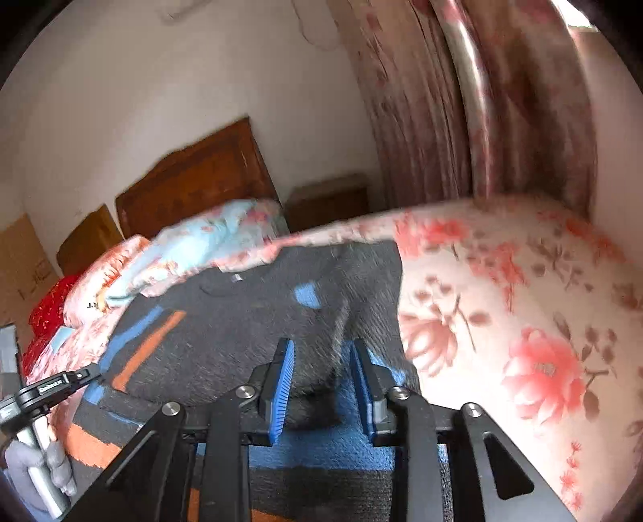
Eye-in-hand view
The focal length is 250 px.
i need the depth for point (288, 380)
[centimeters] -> It's 9.6 cm away.
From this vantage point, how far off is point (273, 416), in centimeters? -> 6.8 cm from the camera.
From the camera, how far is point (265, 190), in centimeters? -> Its depth is about 155.3 cm.
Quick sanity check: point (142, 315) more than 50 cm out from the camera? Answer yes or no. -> no
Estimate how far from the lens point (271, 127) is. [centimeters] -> It's 138.7 cm away.
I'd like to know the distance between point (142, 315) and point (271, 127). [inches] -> It comes to 59.7 in.
